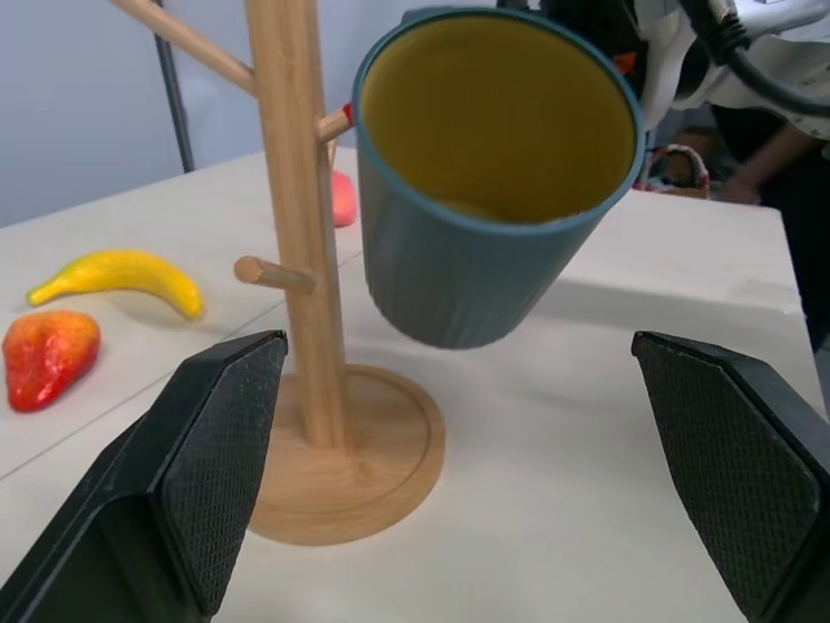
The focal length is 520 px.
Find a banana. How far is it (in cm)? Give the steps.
Location: (123, 275)
Edge pixels: (55, 275), (199, 288)
Span in pixels = sqrt((199 - 55)**2 + (288 - 275)**2) = 145 px
True span ~ 12.3 cm
Distance from the camera = focal length * true span / span in pixels = 520 * 12.3 / 145 = 44.1 cm
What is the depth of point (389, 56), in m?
0.157
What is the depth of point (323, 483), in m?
0.250
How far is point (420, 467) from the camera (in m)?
0.261
